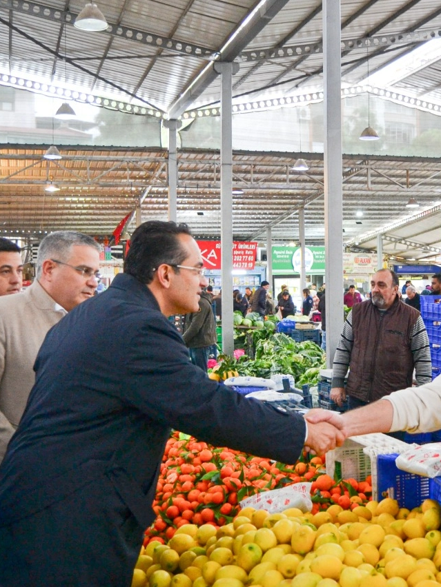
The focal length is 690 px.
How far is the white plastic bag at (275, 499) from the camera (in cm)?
289.5
